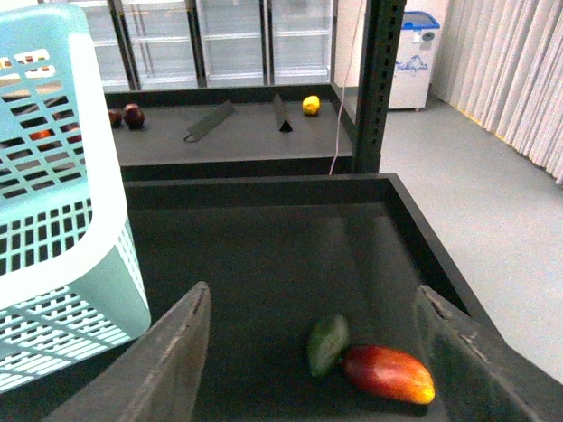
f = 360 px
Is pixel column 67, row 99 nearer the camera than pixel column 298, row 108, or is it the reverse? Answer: Pixel column 67, row 99.
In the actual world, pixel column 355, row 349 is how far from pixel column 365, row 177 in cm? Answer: 47.1 cm.
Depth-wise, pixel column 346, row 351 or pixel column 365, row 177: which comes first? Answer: Pixel column 346, row 351.
